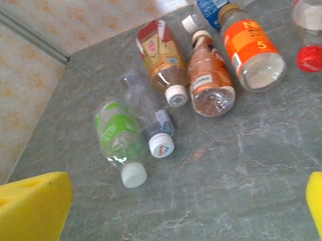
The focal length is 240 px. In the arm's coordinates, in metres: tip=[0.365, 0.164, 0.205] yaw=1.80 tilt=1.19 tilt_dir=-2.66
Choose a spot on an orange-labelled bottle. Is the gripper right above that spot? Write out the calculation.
Orange-labelled bottle: pixel (249, 42)
Where the gripper would land: (298, 235)
Error right in the image ≈ 0.013 m (measured in the arm's xy plane; from this camera angle, the point appears left of the landing spot)
Error up in the image ≈ 0.199 m
Image right, in the arm's axes = (cos(yaw), sin(yaw)) = (cos(1.80), sin(1.80)) = (-0.227, 0.974)
Image up, in the arm's axes = (-sin(yaw), cos(yaw)) = (-0.974, -0.227)
Move = error right × image right + error up × image up = 0.013 × (-0.227, 0.974) + 0.199 × (-0.974, -0.227) = (-0.197, -0.033) m
Target = tip + move = (0.365, 0.164) + (-0.197, -0.033) = (0.168, 0.131) m
Length of the move = √((-0.197)² + (-0.033)²) = 0.200 m
Lined up (within 0.02 m)? 0.200 ≥ 0.02, so no
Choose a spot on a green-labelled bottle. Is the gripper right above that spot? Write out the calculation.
Green-labelled bottle: pixel (116, 133)
Where the gripper would land: (298, 235)
Error right in the image ≈ -0.203 m
Error up in the image ≈ 0.139 m
Image right, in the arm's axes = (cos(yaw), sin(yaw)) = (cos(1.80), sin(1.80)) = (-0.227, 0.974)
Image up, in the arm's axes = (-sin(yaw), cos(yaw)) = (-0.974, -0.227)
Move = error right × image right + error up × image up = -0.203 × (-0.227, 0.974) + 0.139 × (-0.974, -0.227) = (-0.089, -0.229) m
Target = tip + move = (0.365, 0.164) + (-0.089, -0.229) = (0.276, -0.065) m
Length of the move = √((-0.089)² + (-0.229)²) = 0.246 m
Lined up (within 0.02 m)? 0.246 ≥ 0.02, so no
